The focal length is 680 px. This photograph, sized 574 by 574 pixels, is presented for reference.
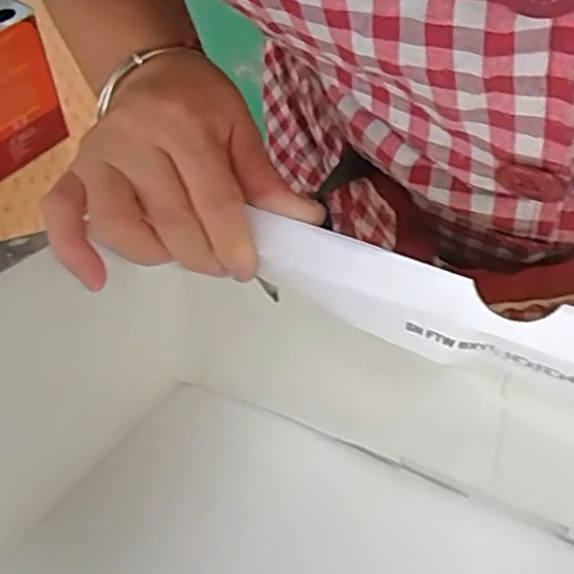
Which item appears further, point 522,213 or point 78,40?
point 78,40

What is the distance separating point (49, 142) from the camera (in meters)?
1.49

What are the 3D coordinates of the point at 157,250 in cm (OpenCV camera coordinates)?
(-5.2, -1.5, 27.2)

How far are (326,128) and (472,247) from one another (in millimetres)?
105

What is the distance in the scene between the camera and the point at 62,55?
5.217ft

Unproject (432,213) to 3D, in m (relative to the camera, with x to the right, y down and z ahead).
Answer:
(0.076, -0.040, 0.357)

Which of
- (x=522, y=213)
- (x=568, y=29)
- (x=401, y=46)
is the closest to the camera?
(x=568, y=29)

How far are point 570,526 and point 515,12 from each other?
21.2 cm

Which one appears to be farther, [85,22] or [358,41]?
[85,22]

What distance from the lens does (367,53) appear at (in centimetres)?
20.6

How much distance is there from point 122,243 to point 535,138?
0.15 meters

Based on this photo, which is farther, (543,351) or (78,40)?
(78,40)

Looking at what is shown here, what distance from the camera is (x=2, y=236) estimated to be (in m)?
1.35

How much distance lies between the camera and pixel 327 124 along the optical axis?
1.265 ft

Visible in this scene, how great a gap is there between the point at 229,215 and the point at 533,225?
119 mm

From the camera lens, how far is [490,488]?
0.978 feet

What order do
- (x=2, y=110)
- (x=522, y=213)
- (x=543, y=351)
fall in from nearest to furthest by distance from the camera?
(x=543, y=351), (x=522, y=213), (x=2, y=110)

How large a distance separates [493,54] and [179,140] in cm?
12.4

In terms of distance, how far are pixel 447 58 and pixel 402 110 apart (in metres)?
0.05

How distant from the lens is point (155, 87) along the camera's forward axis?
10.63 inches

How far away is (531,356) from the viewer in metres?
0.24

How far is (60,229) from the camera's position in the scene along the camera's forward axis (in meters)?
0.27

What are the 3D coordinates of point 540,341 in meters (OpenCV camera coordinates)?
(0.085, 0.017, 0.238)
